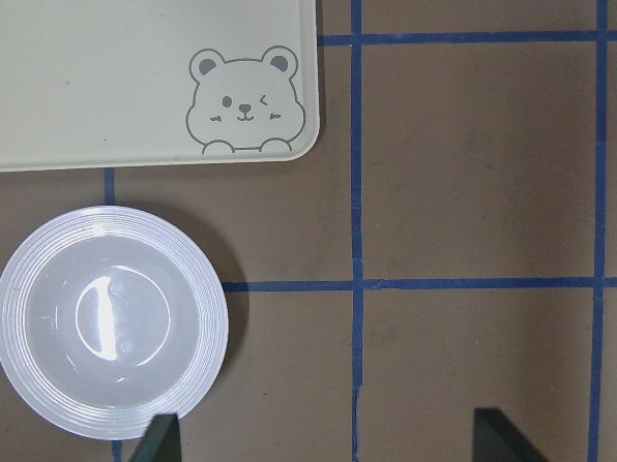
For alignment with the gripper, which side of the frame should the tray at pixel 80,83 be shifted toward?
right
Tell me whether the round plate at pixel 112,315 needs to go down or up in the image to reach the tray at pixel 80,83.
up
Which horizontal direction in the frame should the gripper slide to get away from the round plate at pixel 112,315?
right
